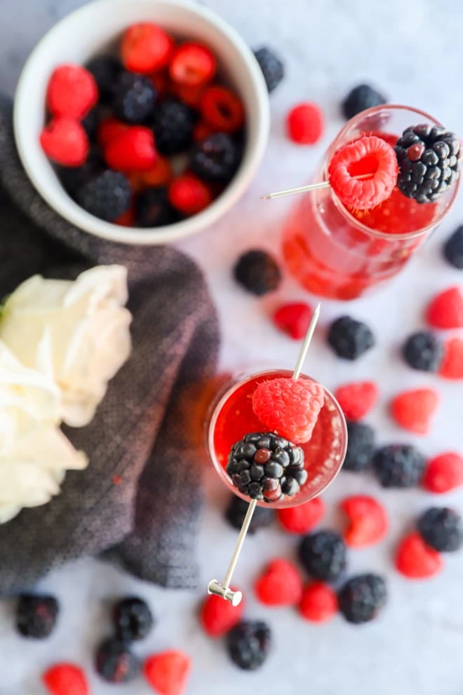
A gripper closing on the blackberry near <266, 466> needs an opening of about 22 millimetres.
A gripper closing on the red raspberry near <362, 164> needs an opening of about 22 millimetres.
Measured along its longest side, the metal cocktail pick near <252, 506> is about 100 millimetres.
